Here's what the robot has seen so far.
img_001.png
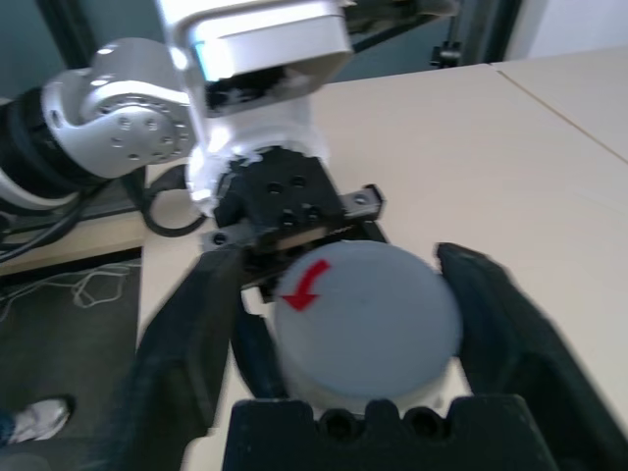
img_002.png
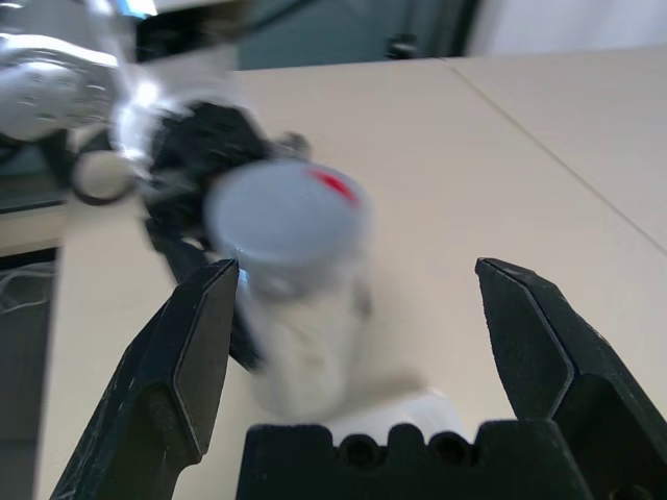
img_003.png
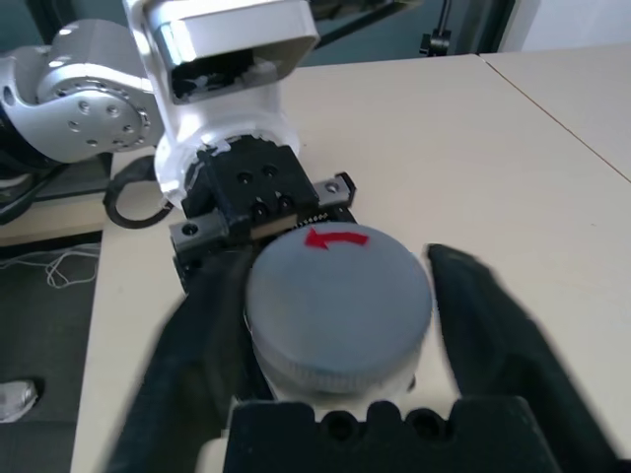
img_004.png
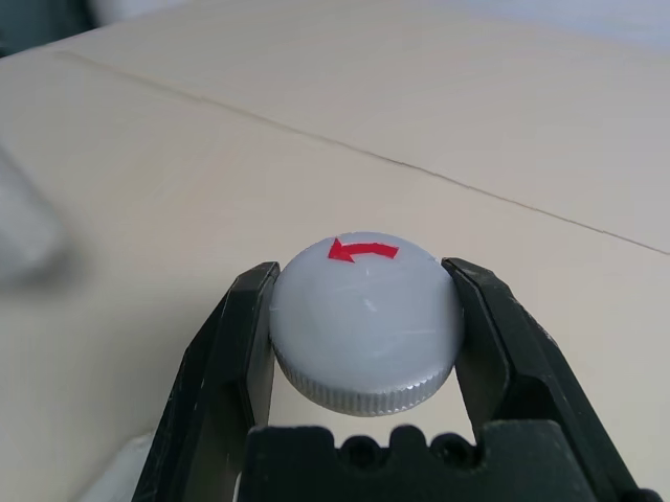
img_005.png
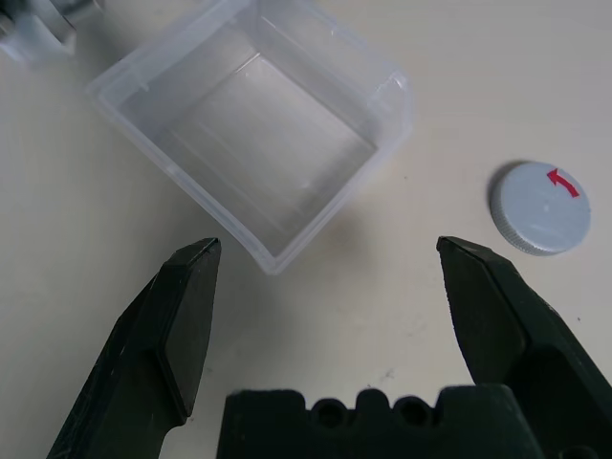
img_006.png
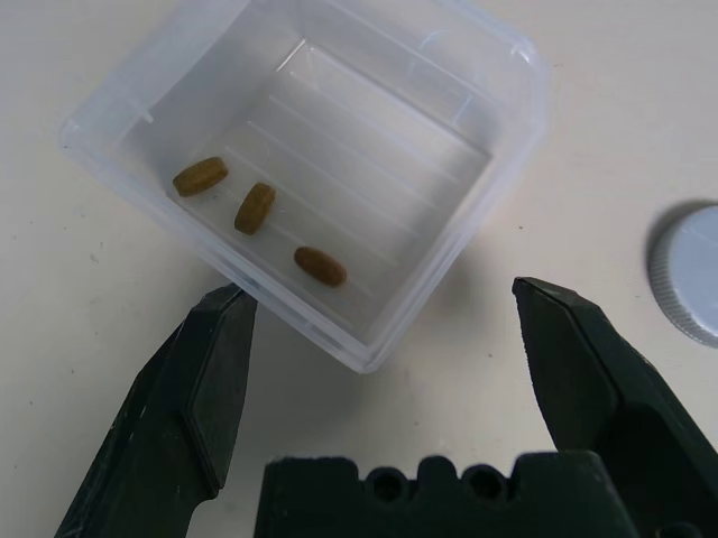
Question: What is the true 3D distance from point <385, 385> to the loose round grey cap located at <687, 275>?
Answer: They're about 10.6 cm apart.

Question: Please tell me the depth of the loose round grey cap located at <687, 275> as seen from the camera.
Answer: It's 14.5 cm away.

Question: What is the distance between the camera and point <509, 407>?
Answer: Roughly 14.3 cm.

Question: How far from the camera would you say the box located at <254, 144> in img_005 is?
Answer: Its depth is about 19.4 cm.

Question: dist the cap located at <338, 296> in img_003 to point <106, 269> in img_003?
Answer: I get 32.4 cm.

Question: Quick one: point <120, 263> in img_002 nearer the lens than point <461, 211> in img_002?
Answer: yes

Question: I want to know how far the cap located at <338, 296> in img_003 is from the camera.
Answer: About 10.7 cm.

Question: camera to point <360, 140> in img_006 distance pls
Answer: It's about 16.7 cm away.

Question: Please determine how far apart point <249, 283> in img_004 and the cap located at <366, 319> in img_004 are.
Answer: Looks like 3.1 cm.

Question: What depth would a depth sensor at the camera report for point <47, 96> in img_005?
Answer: It's 20.0 cm away.

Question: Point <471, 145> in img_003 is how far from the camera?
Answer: It's 52.7 cm away.

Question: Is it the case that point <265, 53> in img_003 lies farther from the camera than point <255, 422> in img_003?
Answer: yes

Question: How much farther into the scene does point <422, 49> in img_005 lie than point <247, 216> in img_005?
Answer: Roughly 3.8 cm farther from the camera.

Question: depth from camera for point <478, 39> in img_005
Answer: Its depth is about 22.4 cm.

